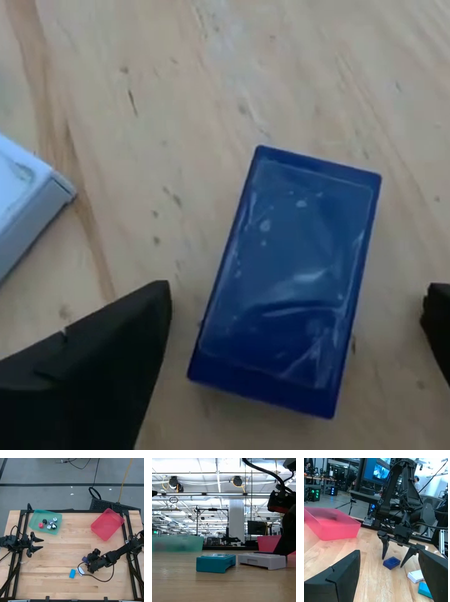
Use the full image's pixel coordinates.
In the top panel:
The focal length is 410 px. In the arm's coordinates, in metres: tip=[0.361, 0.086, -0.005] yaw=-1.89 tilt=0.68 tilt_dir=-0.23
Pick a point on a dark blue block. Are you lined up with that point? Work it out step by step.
Dark blue block: at (290, 294)
Going straight down, the gripper lands at: (295, 294)
Gap right in the image ≈ -0.001 m
Gap up in the image ≈ -0.003 m
Image right, in the arm's axes = (cos(yaw), sin(yaw)) = (cos(-1.89), sin(-1.89)) = (-0.314, -0.949)
Image up, in the arm's axes = (-sin(yaw), cos(yaw)) = (0.949, -0.314)
Move = gap right × image right + gap up × image up = -0.001 × (-0.314, -0.949) + (-0.003) × (0.949, -0.314) = (-0.003, 0.002) m
Goal = tip + move = (0.361, 0.086) + (-0.003, 0.002) = (0.358, 0.088) m
Distance to move = √((-0.003)² + 0.002²) = 0.004 m
Lined up (within 0.02 m)? 0.004 < 0.02, so yes
